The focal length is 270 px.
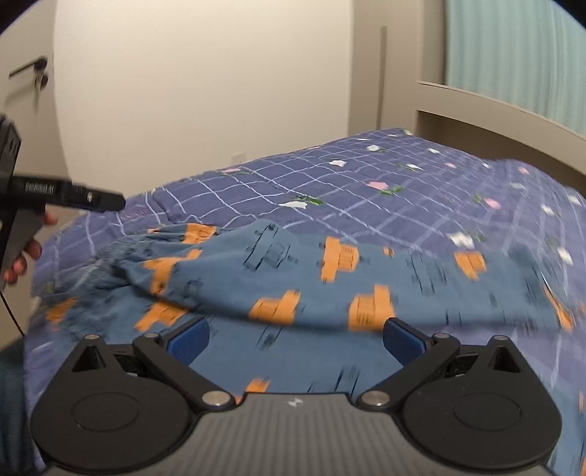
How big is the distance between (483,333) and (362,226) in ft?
0.801

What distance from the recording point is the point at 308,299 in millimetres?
264

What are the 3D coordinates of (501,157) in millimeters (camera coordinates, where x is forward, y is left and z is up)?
(1270, -1292, 605)

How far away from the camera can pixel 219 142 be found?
4.419 ft

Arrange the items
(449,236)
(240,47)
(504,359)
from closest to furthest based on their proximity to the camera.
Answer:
(504,359), (449,236), (240,47)

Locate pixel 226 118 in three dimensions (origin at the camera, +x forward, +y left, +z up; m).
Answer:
(1.299, 0.377, 0.727)

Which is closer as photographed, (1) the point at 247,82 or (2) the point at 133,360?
(2) the point at 133,360

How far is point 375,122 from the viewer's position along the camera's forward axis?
173.0cm

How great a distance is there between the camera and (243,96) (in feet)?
4.238

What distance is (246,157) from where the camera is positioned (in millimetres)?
1493

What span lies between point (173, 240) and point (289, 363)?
0.802 ft

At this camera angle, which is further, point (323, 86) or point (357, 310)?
point (323, 86)

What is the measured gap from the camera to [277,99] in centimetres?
144.0

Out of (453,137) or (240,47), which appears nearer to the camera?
(240,47)

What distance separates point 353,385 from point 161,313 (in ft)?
0.641

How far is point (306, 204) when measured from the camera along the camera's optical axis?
462 millimetres

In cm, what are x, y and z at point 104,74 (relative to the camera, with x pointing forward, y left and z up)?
(76.3, 84.2, 78.7)

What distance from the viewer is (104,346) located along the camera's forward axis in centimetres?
6.5

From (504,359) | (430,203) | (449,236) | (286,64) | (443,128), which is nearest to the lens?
(504,359)

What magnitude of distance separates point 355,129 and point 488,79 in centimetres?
117.1

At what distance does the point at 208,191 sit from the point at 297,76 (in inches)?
53.90

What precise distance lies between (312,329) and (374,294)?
80mm

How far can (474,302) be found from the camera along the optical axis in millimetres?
250
